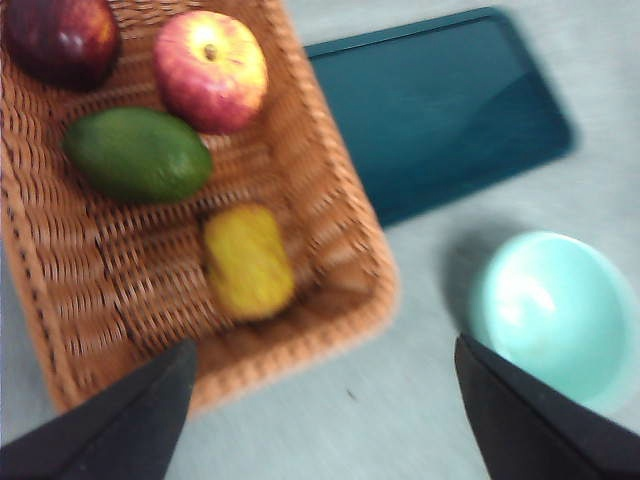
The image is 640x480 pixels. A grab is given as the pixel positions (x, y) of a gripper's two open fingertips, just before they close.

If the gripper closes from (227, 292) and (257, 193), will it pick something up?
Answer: No

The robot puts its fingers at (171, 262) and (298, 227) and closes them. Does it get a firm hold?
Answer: Yes

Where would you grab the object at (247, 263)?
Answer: [[188, 284], [297, 249]]

